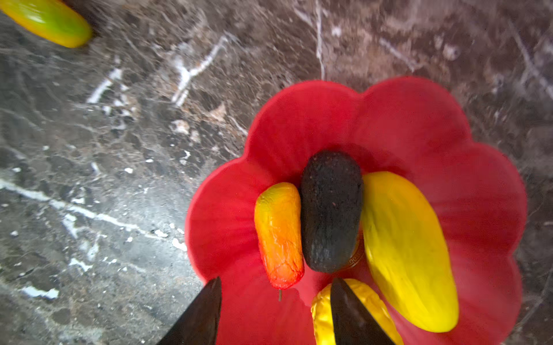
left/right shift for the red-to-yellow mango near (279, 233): right: 0.2 inches
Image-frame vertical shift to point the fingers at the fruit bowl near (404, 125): up
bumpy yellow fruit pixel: (321, 316)
